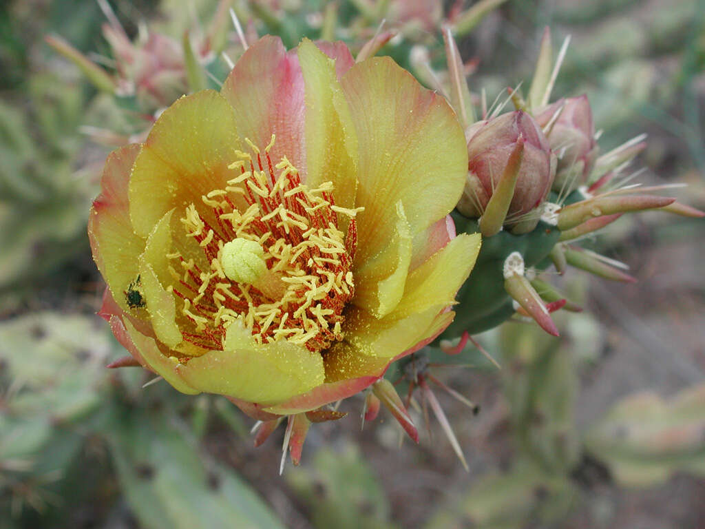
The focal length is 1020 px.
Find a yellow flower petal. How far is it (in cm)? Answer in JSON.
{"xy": [401, 151], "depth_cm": 13.8}
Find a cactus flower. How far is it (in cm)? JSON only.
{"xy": [286, 231], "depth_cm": 15.2}
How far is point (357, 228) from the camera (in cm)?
15.0
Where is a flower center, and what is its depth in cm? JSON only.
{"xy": [266, 257], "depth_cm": 15.3}
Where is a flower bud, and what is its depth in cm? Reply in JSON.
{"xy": [497, 158], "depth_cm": 13.5}
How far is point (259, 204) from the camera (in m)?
0.15
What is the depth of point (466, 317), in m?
0.15
